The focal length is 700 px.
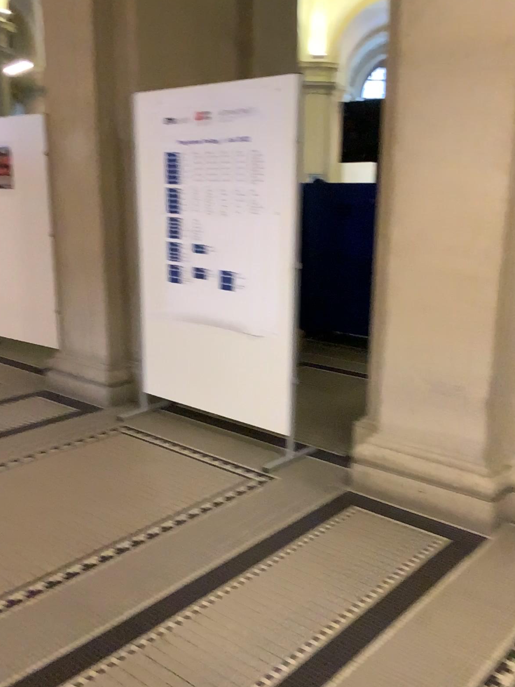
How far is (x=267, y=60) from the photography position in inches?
194

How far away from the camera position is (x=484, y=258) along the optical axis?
2.85 meters

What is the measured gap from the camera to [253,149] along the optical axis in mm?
3607

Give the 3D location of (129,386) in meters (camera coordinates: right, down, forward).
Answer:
(-0.89, 0.30, 4.87)

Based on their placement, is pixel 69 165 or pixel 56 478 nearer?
pixel 56 478

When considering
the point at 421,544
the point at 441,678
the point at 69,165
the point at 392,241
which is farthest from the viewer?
the point at 69,165

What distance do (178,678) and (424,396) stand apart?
167 centimetres

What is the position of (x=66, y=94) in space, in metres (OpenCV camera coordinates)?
(-1.23, -1.61, 4.55)

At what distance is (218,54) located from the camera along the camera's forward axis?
15.3 feet

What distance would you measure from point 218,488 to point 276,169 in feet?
5.27

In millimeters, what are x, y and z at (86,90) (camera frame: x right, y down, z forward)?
(-1079, -1594, 4444)

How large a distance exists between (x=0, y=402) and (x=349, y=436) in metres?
2.33

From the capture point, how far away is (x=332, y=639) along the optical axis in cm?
225

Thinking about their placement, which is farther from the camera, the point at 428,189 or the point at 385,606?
the point at 428,189

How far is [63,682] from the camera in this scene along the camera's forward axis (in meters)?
2.04

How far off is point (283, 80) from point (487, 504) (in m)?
2.20

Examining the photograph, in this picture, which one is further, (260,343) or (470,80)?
(260,343)

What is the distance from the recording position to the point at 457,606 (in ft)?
7.93

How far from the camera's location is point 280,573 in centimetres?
263

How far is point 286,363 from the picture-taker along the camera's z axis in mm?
3642

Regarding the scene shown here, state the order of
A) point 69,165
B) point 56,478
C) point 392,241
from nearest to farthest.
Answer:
1. point 392,241
2. point 56,478
3. point 69,165

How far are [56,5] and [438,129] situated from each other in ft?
9.17

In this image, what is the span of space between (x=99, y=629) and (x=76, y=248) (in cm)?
298
